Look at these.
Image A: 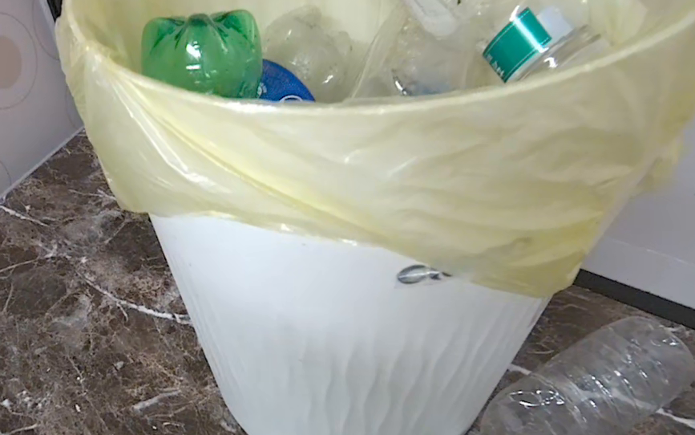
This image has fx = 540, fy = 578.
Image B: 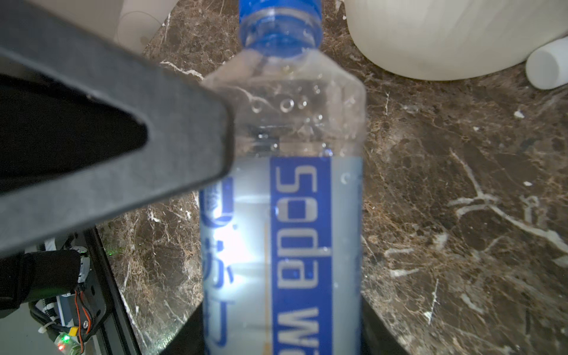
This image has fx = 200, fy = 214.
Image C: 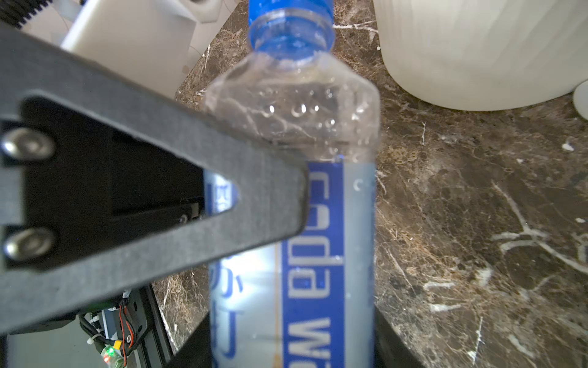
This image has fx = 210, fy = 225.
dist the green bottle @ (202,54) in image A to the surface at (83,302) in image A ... 31.8 centimeters
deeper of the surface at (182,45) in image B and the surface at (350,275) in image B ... The surface at (182,45) in image B
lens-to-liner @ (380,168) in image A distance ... 17.0 centimeters
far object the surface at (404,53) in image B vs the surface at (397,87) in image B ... The surface at (397,87) in image B
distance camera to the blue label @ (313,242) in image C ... 5.1 centimeters
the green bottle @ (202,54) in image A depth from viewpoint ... 26.2 centimeters
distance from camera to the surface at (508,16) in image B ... 13.0 centimeters
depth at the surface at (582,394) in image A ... 38.7 centimeters
